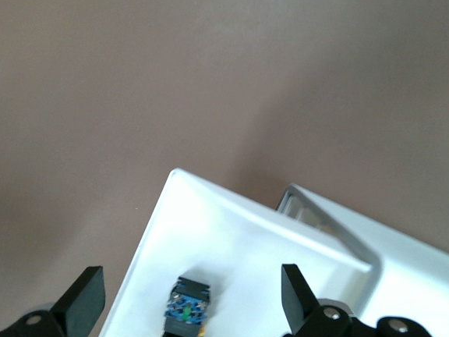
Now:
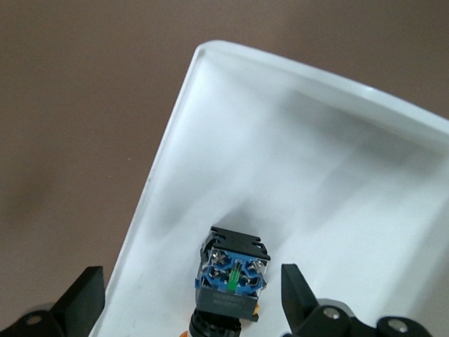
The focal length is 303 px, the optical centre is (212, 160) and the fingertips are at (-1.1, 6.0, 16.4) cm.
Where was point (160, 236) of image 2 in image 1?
[145, 280]
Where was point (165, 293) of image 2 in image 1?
[147, 319]
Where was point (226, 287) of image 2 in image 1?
[181, 317]
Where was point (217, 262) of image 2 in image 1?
[177, 301]
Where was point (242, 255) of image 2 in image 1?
[192, 298]
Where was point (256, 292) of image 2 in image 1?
[200, 322]
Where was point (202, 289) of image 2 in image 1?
[166, 318]
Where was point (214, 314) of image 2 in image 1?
[175, 335]
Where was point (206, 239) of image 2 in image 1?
[174, 284]
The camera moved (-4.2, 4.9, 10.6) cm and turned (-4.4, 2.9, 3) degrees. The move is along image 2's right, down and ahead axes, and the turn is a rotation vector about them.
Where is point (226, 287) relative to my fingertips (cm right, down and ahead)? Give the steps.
In image 1: (181, 317)
Lens distortion: small
With the camera's turn undone = (181, 317) rotated by (4.4, -2.9, -3) degrees = (174, 291)
Shift in x = 174 - 226 = -52 px
Pixels from centre = 174 - 212 = -38 px
Depth = (focal length * move right - pixels from centre * move ahead) / shift = (303 * (-4.2) - (-38) * 10.6) / (-52) = (-1272.6 - (-402.8)) / (-52) = -869.8 / (-52) = 16.7 cm
Right of the camera = (x - centre x) * depth / focal length = (226 - 212) * 16.7 / 303 = 0.8 cm
Down from the camera = (y - centre y) * depth / focal length = (287 - 160) * 16.7 / 303 = 7.0 cm
Offset = (right, down, depth) - fingertips = (0.8, 7.0, 16.7) - (-1.1, 6.0, 16.4) = (1.9, 1.0, 0.3) cm
Between the fingers? maybe
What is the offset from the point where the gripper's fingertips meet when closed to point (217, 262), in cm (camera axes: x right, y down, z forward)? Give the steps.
In image 1: (177, 301)
Lens distortion: small
With the camera's turn undone = (177, 301) rotated by (4.4, -2.9, -3) degrees = (169, 276)
Shift in x = 169 - 217 = -48 px
Pixels from centre = 169 - 212 = -43 px
Depth = (focal length * move right - pixels from centre * move ahead) / shift = (303 * (-4.2) - (-43) * 10.6) / (-48) = (-1272.6 - (-455.8)) / (-48) = -816.8 / (-48) = 17.0 cm
Right of the camera = (x - centre x) * depth / focal length = (217 - 212) * 17.0 / 303 = 0.3 cm
Down from the camera = (y - centre y) * depth / focal length = (262 - 160) * 17.0 / 303 = 5.7 cm
Offset = (right, down, depth) - fingertips = (0.3, 5.7, 17.0) - (-1.1, 6.0, 16.4) = (1.4, -0.3, 0.6) cm
Between the fingers? maybe
